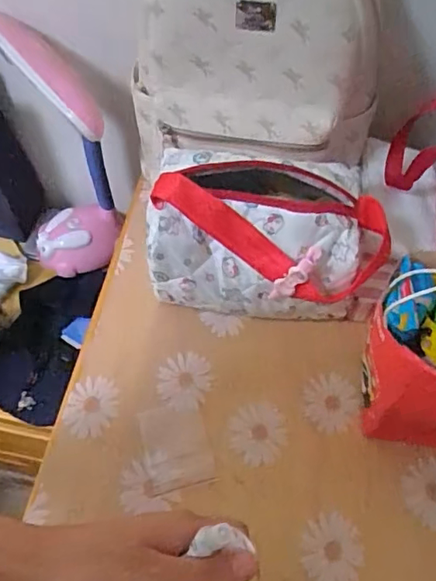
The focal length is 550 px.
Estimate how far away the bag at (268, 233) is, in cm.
52.8
